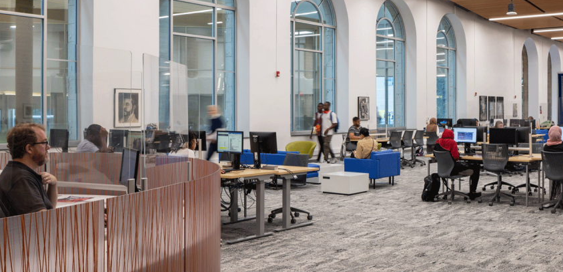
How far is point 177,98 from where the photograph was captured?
3.81 metres

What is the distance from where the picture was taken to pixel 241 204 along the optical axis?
28.6 ft

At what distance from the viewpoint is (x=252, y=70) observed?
1224 cm

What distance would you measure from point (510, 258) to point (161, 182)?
3.29 metres

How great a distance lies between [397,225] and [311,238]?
1198mm

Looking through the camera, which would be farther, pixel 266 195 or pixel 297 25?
pixel 297 25

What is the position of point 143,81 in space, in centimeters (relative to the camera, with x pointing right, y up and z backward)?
(-77, 31, -347)

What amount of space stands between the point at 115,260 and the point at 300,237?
386cm

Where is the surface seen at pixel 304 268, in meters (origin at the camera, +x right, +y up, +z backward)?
(0.20, -1.11, -5.10)

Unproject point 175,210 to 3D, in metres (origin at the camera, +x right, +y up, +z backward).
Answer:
(-0.52, -0.37, -3.06)

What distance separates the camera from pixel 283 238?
20.7ft

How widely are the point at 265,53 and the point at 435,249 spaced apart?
25.1 feet

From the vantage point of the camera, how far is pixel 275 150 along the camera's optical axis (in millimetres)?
7447

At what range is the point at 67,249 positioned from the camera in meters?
2.37

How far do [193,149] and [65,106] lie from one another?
2.77 feet

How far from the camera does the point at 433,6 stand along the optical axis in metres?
17.4

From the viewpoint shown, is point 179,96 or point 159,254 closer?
point 159,254

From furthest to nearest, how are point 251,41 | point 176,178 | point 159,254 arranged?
1. point 251,41
2. point 176,178
3. point 159,254

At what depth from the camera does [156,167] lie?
355cm

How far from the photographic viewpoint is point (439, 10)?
17695 mm

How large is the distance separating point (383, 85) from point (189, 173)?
13.3 meters

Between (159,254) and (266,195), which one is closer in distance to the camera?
(159,254)

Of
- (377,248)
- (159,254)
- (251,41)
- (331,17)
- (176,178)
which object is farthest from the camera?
(331,17)
